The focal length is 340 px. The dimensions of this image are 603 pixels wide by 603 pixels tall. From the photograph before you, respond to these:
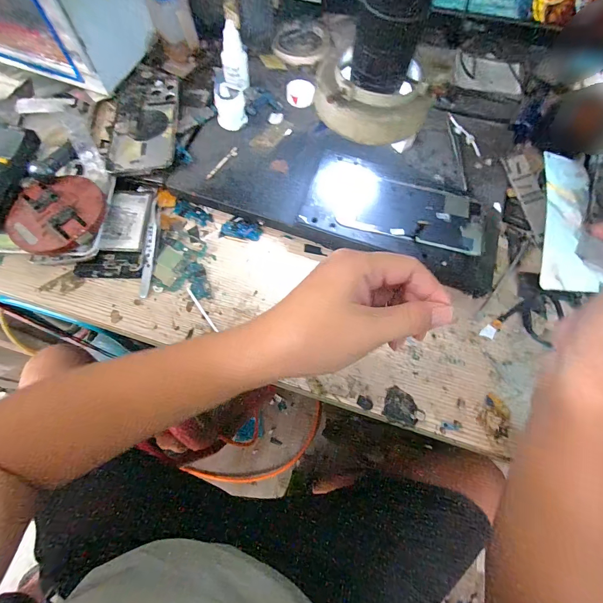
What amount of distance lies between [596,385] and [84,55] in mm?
573

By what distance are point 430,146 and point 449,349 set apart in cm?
25.3

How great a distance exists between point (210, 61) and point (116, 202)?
0.272 metres

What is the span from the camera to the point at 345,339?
0.222 metres

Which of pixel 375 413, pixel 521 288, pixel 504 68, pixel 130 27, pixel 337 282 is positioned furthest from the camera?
pixel 504 68

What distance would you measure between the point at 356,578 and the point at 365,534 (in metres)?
0.064

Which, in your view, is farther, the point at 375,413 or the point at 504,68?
the point at 504,68

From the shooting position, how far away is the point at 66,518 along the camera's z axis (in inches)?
17.80

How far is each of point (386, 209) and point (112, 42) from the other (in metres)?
0.390

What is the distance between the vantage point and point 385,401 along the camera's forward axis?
0.326m

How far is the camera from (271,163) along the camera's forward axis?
401mm

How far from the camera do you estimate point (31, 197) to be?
355mm

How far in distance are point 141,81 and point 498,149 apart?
47.2 centimetres

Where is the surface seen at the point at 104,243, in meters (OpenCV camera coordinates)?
(-0.212, -0.062, 0.363)

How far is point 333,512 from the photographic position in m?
0.601

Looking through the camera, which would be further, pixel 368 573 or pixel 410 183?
pixel 368 573

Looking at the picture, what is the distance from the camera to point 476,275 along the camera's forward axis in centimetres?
35.1

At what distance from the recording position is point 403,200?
1.199 ft

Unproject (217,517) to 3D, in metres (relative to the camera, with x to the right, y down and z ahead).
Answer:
(-0.146, 0.377, 0.588)

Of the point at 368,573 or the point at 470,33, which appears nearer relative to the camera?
the point at 470,33

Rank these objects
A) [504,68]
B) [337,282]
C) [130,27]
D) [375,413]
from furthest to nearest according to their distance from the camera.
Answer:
[504,68] → [130,27] → [375,413] → [337,282]

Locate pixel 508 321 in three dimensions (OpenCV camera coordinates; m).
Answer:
(0.221, 0.022, 0.359)

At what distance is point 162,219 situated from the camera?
0.384 m
